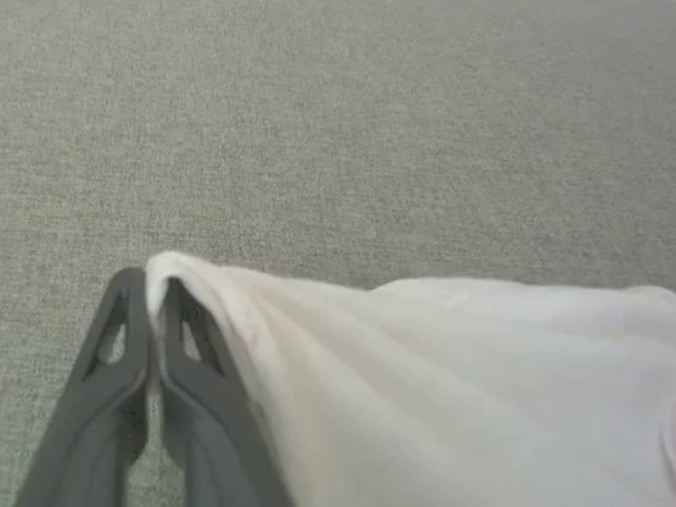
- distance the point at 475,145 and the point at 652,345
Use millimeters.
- About 87 millimeters.
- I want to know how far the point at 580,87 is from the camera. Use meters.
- About 0.267 meters.
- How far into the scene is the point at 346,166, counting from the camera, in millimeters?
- About 204 millimeters.
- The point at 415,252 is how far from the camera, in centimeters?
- About 18.6 centimeters.
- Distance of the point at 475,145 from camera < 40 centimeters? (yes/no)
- Yes.
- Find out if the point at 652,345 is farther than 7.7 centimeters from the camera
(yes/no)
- Yes.
